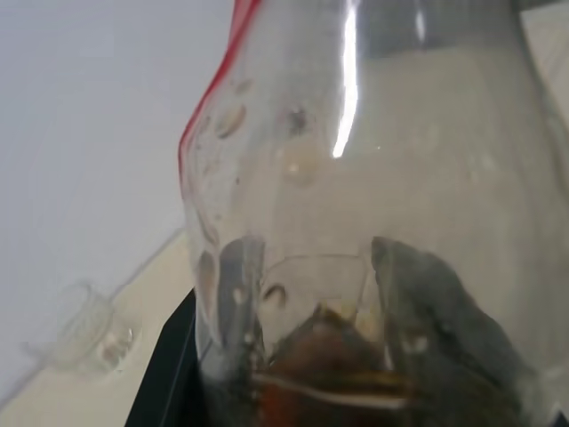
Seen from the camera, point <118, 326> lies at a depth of 37.9 centimeters.
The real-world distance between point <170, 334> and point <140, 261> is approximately 47.8 centimeters.
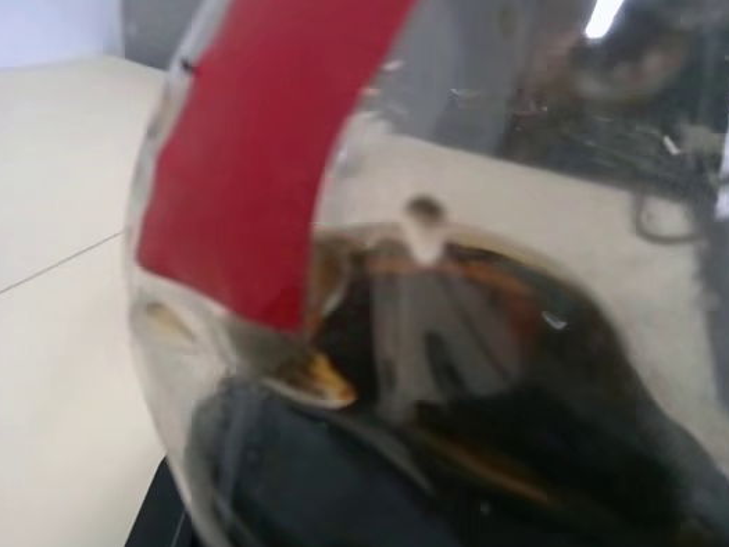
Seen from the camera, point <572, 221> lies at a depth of 12.0 centimeters.
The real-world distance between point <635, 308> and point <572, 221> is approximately 2.3 centimeters.
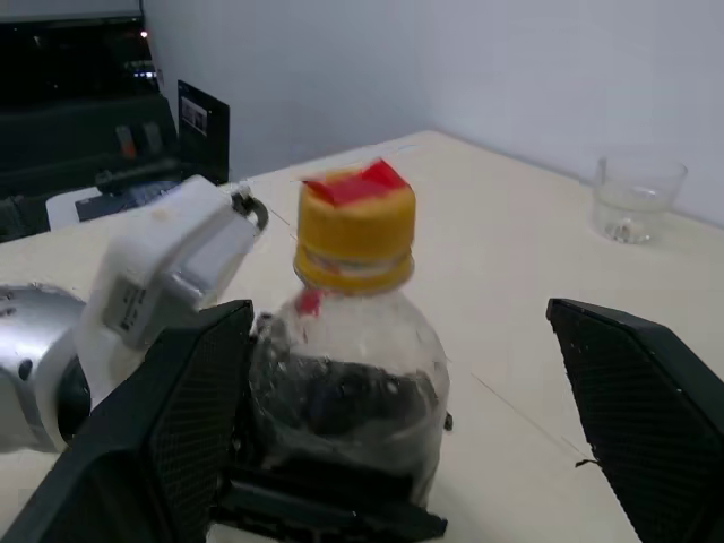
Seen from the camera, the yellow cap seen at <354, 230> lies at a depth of 9.1 centimeters.
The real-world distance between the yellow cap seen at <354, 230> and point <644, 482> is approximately 6.6 centimeters.
